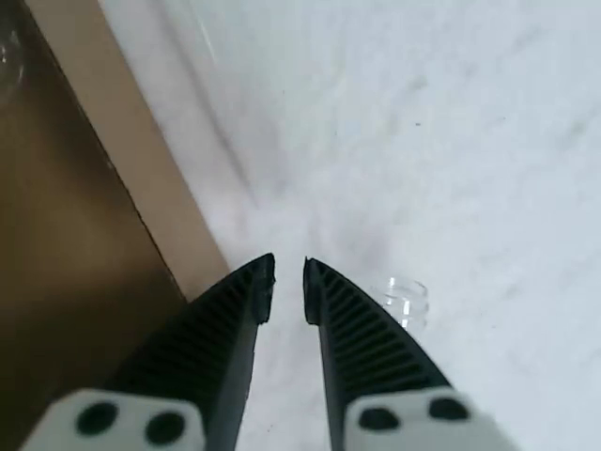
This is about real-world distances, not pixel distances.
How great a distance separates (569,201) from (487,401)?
0.283 ft

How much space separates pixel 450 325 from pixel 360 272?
0.138 ft

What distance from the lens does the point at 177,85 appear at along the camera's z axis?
0.146m

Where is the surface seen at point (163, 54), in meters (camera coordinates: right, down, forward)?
(-0.044, -0.056, 0.144)

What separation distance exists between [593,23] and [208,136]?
0.135m

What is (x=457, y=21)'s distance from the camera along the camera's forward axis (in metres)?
0.142

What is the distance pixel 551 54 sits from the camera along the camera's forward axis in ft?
0.471

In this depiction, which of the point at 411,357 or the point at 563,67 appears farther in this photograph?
the point at 563,67

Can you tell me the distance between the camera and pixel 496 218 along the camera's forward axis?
0.157m

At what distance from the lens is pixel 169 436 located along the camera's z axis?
0.071m

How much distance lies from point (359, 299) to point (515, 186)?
8.0cm

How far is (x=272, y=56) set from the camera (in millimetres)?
144

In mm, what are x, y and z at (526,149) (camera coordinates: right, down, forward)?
(82, -25, 152)

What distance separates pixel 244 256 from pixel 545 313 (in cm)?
11.9

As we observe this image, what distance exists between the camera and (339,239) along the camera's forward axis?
15.9 centimetres

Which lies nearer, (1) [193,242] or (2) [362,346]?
(2) [362,346]

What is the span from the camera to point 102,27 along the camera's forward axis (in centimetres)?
14.2

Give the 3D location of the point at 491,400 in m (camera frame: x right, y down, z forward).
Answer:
(0.081, 0.074, 0.176)

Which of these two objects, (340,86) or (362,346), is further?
(340,86)

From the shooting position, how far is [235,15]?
0.141 meters
